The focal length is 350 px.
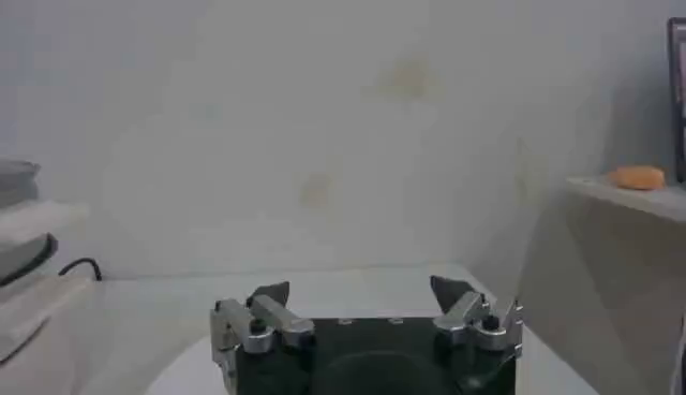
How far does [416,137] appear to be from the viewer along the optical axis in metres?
0.58

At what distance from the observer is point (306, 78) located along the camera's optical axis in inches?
21.06

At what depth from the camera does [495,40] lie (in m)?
0.56

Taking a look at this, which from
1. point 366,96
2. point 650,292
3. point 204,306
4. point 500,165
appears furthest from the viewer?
point 650,292

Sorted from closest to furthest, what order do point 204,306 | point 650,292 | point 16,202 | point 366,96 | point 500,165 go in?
point 16,202 → point 204,306 → point 366,96 → point 500,165 → point 650,292

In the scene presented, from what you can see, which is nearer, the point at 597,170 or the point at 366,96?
the point at 366,96

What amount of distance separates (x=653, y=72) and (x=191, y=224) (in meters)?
0.84

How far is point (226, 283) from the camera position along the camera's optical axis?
0.56m

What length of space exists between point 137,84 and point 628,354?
1088 mm

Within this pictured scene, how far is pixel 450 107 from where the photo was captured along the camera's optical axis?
1.889 feet

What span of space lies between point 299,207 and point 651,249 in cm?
71.0

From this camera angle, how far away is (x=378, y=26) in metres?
0.53

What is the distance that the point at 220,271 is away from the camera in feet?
1.94

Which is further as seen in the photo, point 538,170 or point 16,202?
point 538,170

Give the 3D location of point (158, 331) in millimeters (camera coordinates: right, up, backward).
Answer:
(-238, -163, -440)

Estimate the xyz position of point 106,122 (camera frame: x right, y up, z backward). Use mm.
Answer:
(-361, 120, -521)

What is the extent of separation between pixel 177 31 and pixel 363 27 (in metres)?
0.27

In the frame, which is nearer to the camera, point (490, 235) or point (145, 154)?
point (145, 154)

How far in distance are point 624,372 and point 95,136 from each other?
1136mm

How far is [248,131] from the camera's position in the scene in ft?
1.79

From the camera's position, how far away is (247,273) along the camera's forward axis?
23.40 inches

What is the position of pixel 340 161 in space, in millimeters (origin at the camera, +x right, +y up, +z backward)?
(-9, 67, -572)

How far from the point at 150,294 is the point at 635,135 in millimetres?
878
